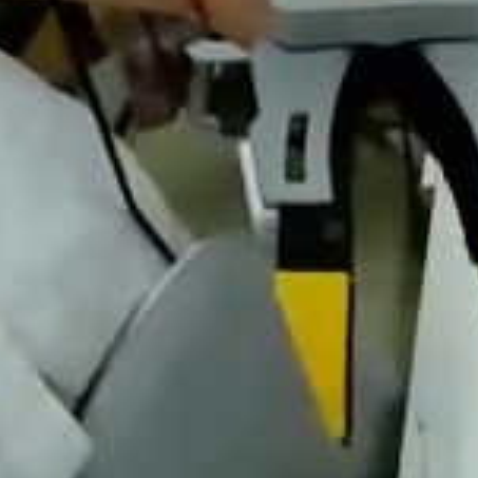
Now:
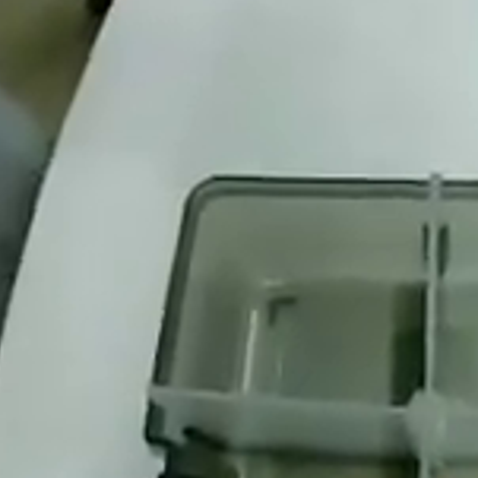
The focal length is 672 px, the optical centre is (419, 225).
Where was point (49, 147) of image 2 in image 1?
[400, 382]
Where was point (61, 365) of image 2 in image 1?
out of view
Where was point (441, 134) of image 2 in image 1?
out of view
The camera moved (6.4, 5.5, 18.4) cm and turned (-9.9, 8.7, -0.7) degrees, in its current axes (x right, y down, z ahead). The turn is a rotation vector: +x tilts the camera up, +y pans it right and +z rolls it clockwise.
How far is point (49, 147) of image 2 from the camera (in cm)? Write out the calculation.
Same point in image 1: (400, 382)
Lens distortion: too large to triangulate
Depth: about 22.2 cm
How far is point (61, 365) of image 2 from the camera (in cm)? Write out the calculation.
Same point in image 1: out of view, so can't triangulate
Depth: about 17.8 cm
